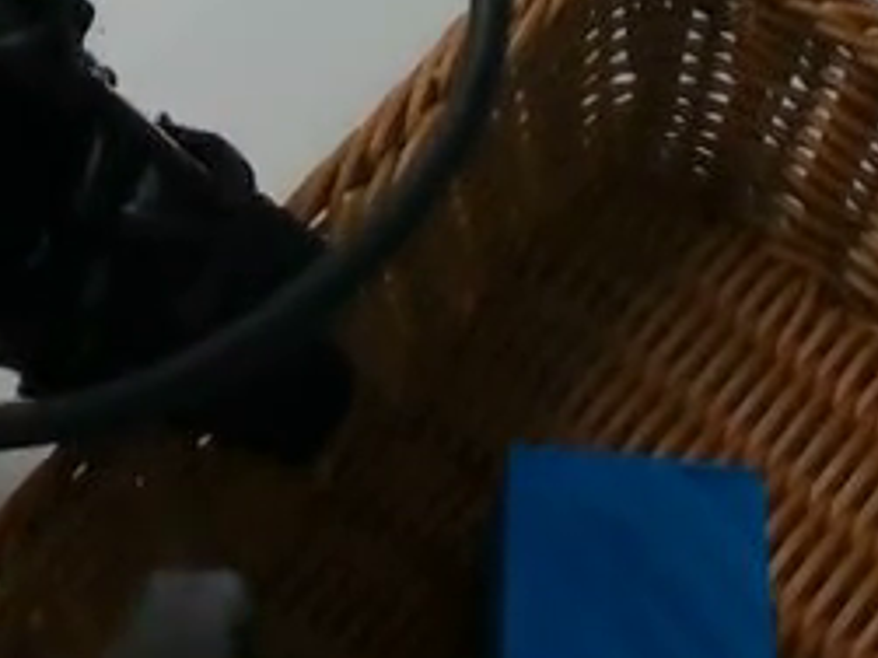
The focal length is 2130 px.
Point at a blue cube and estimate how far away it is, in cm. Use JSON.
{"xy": [631, 610], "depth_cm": 38.4}
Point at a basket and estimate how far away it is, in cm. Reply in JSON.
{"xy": [757, 232], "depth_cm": 49.0}
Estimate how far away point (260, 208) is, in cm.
35.7
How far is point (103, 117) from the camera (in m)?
0.35
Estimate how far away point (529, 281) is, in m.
0.48
